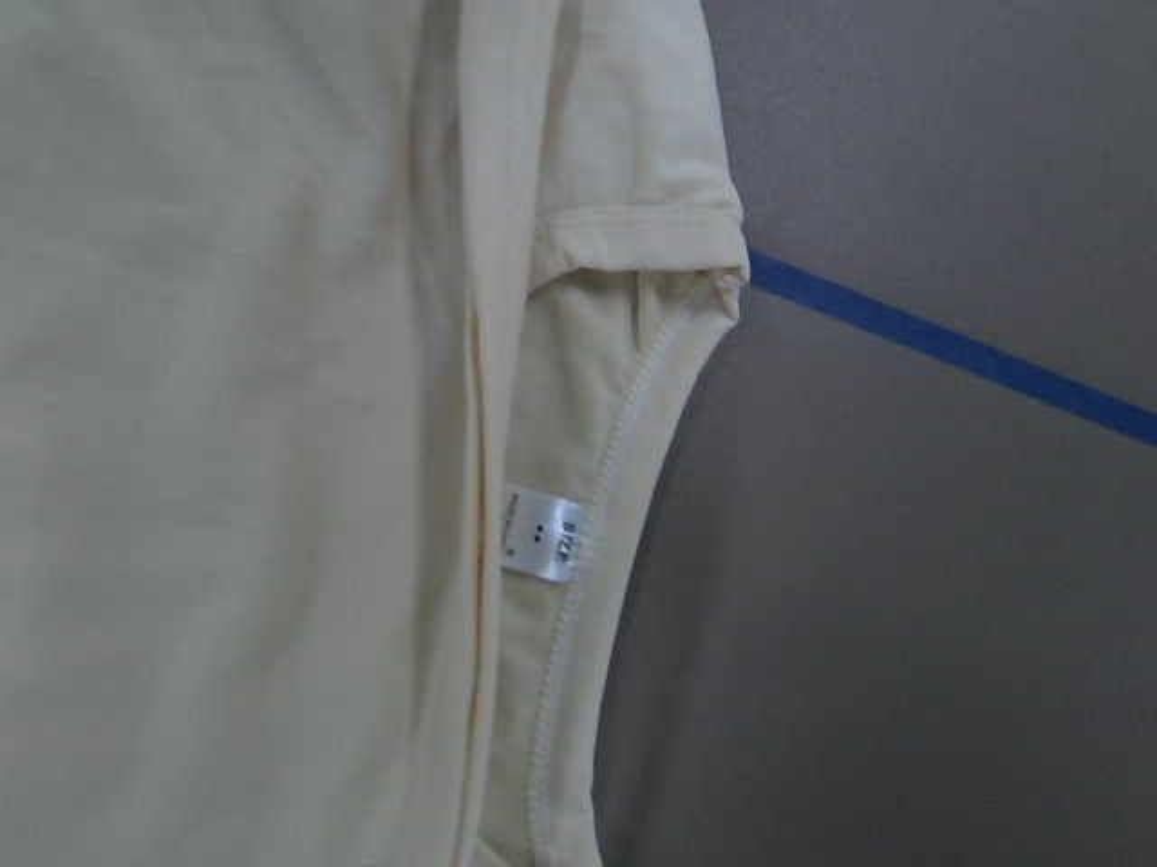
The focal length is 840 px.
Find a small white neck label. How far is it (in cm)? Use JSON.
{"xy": [545, 524], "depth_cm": 21.4}
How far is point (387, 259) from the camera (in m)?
0.210
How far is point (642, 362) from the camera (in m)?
0.227
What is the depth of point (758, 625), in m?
0.226
